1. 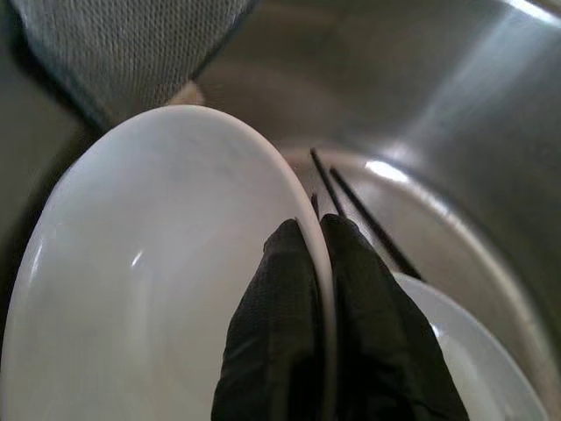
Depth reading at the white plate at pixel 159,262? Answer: 15.1cm
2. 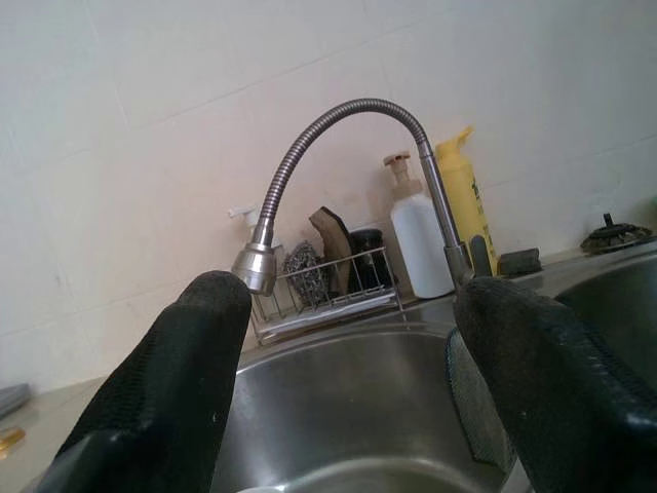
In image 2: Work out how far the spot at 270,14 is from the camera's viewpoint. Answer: 57.8cm
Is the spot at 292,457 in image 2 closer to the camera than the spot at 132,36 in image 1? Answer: No
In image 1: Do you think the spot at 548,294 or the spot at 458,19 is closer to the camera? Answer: The spot at 458,19
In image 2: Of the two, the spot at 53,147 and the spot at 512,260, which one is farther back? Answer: The spot at 53,147
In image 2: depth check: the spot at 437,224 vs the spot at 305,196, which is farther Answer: The spot at 305,196
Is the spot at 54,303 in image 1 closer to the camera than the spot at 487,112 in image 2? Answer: Yes
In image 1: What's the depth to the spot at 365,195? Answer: 28.8cm
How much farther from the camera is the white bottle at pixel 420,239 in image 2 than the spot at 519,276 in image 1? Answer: 24.7cm
